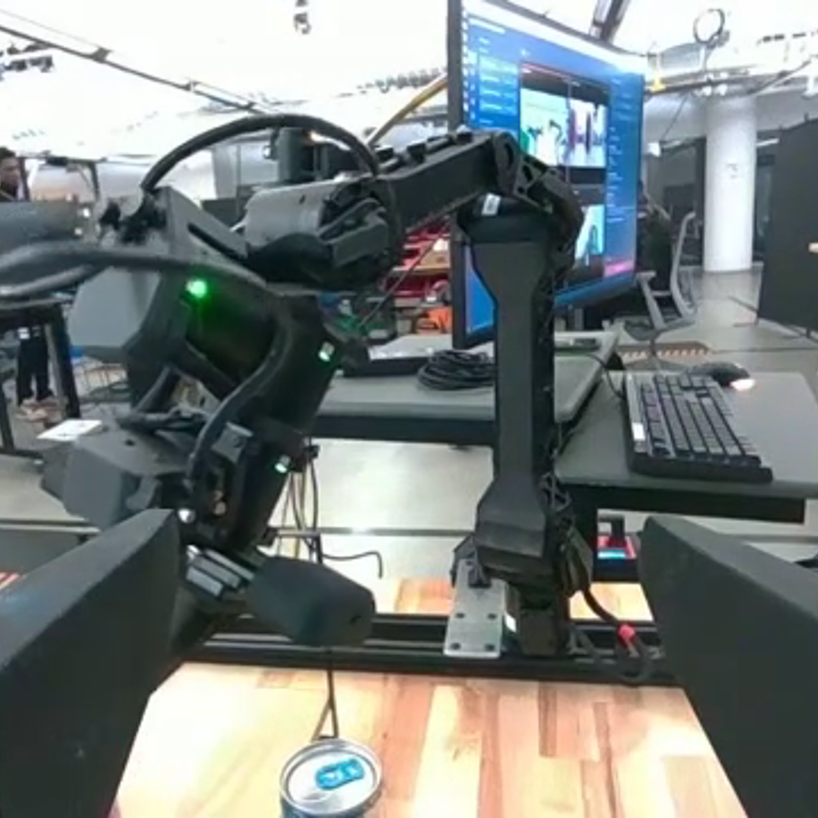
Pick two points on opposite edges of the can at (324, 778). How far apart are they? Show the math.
Real size ≈ 5.0 cm
Endpoints: (280, 778), (380, 778)
Apparent size = 380 - 280 = 100 px
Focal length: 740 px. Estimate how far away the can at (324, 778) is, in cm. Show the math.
Distance = focal length · real size / apparent size = 740 · 5.0 / 100 = 37.0 cm
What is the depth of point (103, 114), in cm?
521.5
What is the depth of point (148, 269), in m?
0.294
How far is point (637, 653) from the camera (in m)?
0.622
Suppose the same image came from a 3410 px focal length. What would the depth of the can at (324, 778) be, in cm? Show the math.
Distance = focal length · real size / apparent size = 3410 · 5.0 / 100 = 170.5 cm
